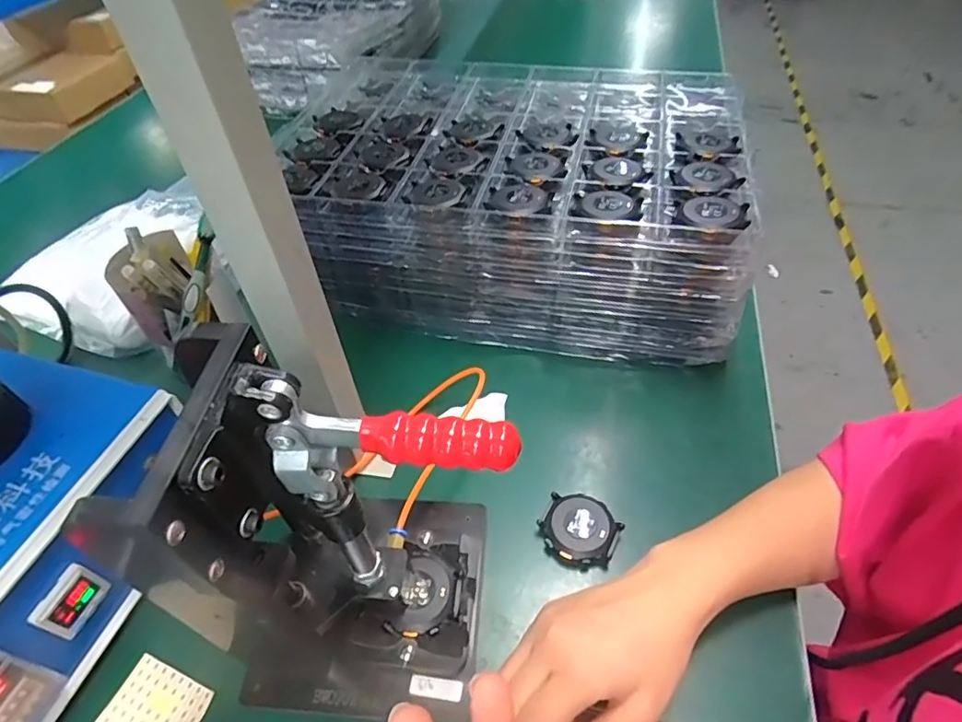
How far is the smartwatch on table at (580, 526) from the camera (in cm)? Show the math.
Opposite edges: (538, 519), (612, 557)
True size: about 5.9 cm
Size in pixels = sqrt((612 - 538)^2 + (557 - 519)^2) = 83 px
Focal length: about 550 px
Depth = focal length * true size / size in pixels = 550 * 5.9 / 83 = 39.1 cm
